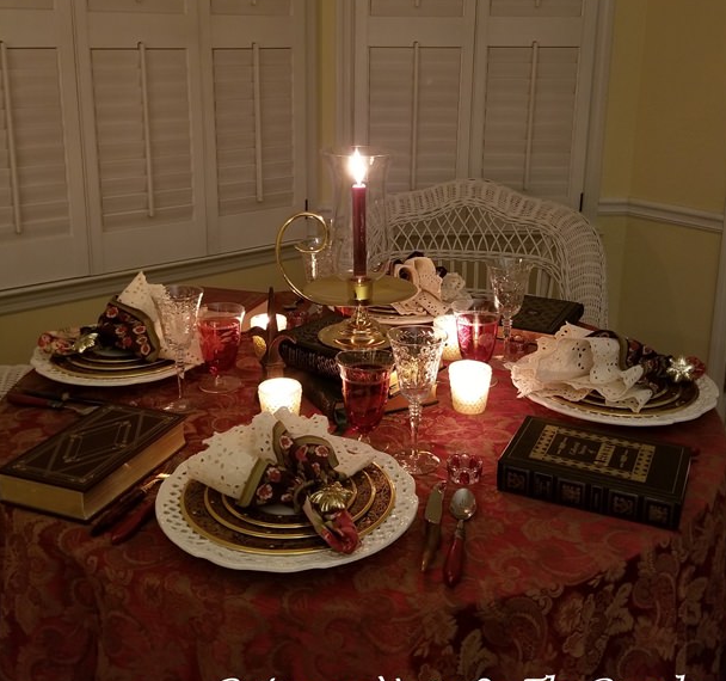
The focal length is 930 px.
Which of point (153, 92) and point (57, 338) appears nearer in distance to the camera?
point (57, 338)

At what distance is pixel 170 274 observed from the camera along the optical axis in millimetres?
2890

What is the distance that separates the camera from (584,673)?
118 cm

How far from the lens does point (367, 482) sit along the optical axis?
4.20 feet

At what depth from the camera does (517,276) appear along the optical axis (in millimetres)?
1766

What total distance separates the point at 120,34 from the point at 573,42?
1423 millimetres

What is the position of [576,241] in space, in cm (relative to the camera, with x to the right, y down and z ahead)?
(60, -28, 262)

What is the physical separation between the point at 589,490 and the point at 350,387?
0.36m

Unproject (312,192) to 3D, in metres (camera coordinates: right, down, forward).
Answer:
(-0.17, -0.50, 3.16)

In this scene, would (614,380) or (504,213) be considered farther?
(504,213)

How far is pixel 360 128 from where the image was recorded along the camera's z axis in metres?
3.02

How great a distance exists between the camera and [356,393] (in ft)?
4.43

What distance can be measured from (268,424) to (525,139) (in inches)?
81.8

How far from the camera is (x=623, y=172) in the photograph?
125 inches

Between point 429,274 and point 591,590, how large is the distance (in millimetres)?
937

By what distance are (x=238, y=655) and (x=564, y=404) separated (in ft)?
2.34

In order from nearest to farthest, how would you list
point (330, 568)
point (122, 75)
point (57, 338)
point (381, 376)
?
point (330, 568) → point (381, 376) → point (57, 338) → point (122, 75)

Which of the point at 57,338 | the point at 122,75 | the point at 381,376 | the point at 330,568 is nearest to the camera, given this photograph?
the point at 330,568

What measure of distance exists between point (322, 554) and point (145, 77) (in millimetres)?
1942

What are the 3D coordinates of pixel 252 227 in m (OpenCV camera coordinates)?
(-0.36, -0.37, 3.04)

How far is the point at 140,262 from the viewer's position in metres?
2.80

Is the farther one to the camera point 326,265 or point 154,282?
point 154,282

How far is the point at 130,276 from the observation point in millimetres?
2798
